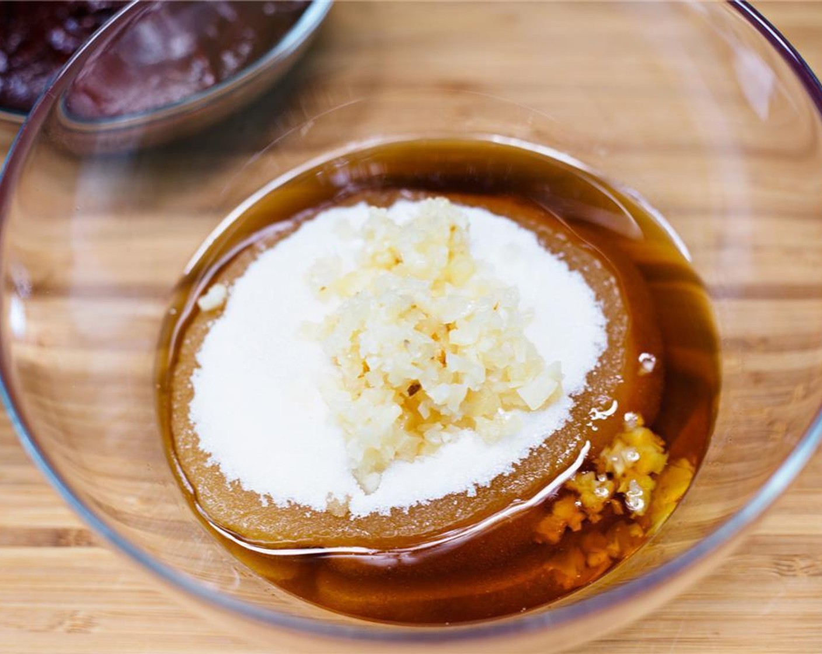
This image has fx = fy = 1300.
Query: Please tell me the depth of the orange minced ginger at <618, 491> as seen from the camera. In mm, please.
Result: 217
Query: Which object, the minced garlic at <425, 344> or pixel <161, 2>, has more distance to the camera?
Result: pixel <161, 2>
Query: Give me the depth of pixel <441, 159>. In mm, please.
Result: 264
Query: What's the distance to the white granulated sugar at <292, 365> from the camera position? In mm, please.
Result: 228
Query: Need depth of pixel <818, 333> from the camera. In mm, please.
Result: 218
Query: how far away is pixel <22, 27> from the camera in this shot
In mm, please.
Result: 293
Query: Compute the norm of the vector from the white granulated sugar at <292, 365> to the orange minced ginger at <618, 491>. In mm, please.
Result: 60
